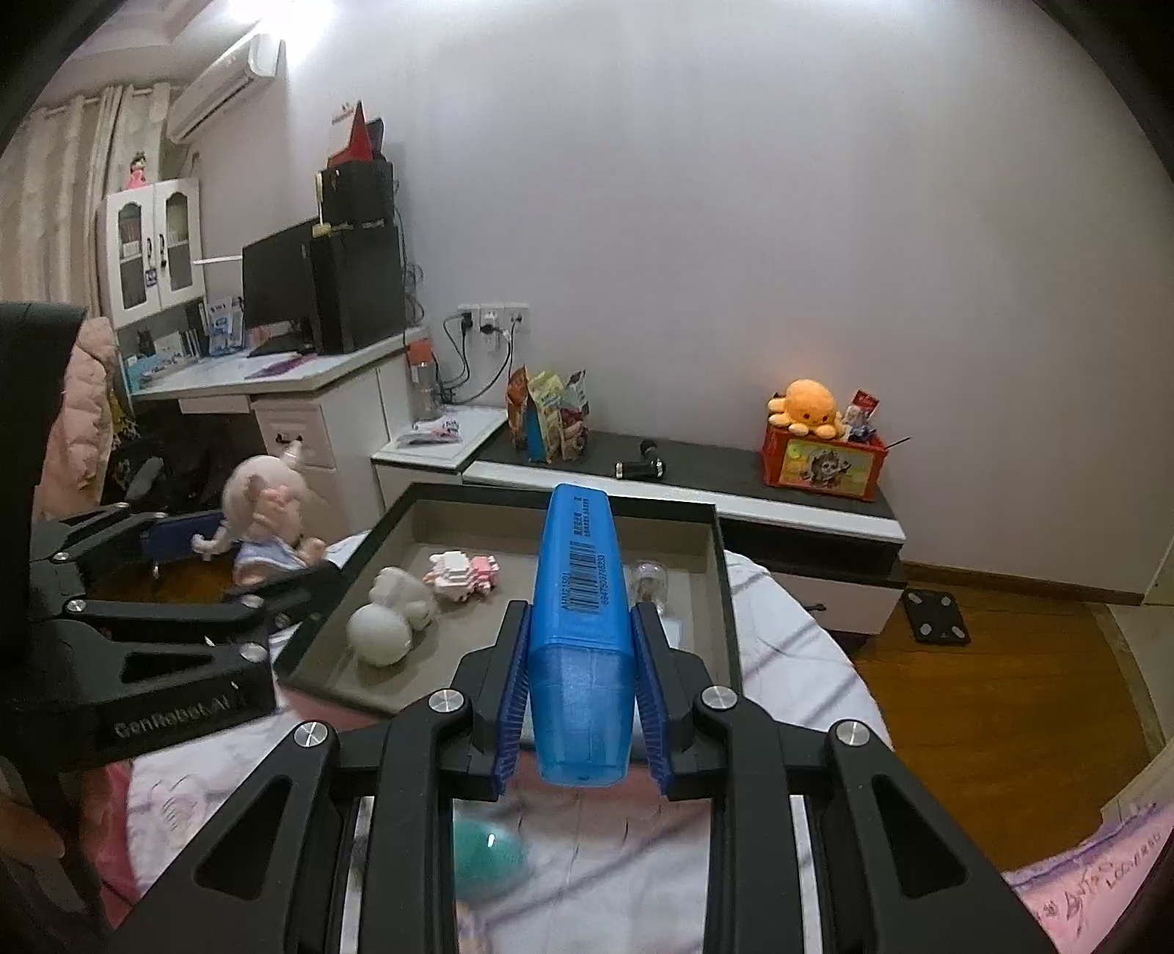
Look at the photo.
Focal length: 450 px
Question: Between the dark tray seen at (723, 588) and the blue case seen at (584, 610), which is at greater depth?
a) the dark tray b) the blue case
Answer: a

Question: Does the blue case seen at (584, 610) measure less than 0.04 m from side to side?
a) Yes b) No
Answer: a

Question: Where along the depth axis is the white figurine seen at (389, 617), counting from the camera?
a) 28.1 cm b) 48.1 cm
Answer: a

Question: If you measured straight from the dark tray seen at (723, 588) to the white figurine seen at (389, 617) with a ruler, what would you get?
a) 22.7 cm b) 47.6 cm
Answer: a

